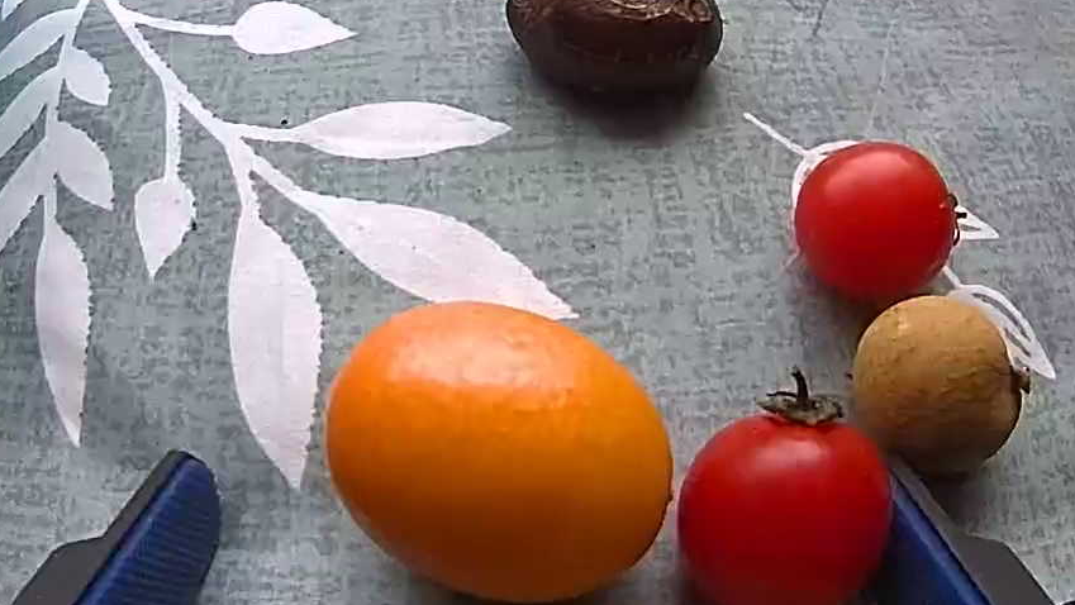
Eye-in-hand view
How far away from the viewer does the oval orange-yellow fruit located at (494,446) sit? 8.3 centimeters.
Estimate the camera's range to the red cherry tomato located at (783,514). Roughly 8.8 centimeters.
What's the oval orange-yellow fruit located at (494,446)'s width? About 4.3 centimeters, judging by the image.
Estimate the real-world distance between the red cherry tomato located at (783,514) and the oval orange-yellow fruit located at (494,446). They're about 3.7 centimeters apart.
